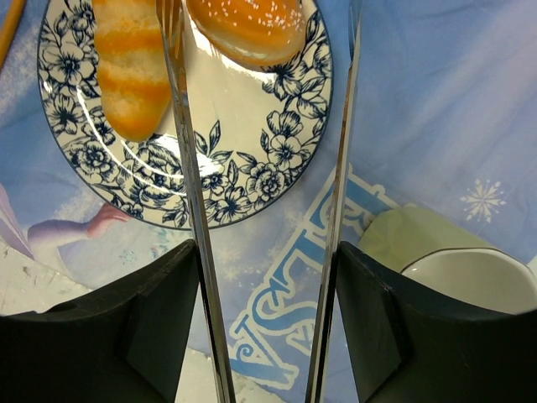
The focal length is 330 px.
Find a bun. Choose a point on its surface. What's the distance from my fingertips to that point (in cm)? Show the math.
Where the fingertips would meet: at (265, 246), depth ~ 14.9 cm
Bun: at (247, 25), depth ~ 19.5 cm
Forward = object depth - fingertip depth = 19.5 - 14.9 = 4.6 cm
Right of the fingertips ~ -1.1 cm
Down from the fingertips ~ -12.4 cm
Total distance = sqrt(forward**2 + right**2 + down**2) = sqrt(4.6**2 + (-1.1)**2 + (-12.4)**2) = 13.3 cm
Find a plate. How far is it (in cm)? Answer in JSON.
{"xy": [252, 180], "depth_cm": 25.9}
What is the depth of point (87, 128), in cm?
26.0
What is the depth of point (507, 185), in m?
0.252
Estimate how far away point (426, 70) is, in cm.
23.7
